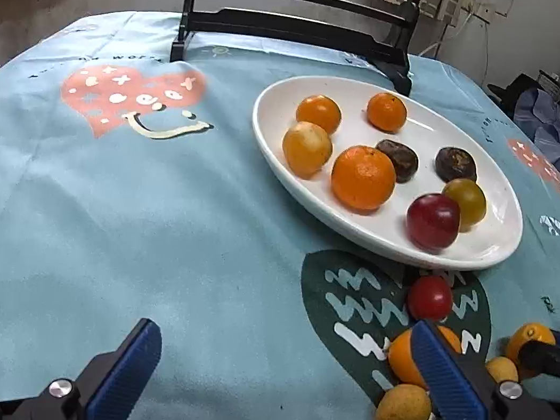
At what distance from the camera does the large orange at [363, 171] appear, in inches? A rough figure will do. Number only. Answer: 8
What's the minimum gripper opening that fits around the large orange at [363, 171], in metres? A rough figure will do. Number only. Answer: 0.04
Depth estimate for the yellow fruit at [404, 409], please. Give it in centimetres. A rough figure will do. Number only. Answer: 13
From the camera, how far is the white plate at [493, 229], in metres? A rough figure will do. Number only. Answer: 0.25
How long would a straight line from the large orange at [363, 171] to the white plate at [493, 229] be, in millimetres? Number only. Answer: 142
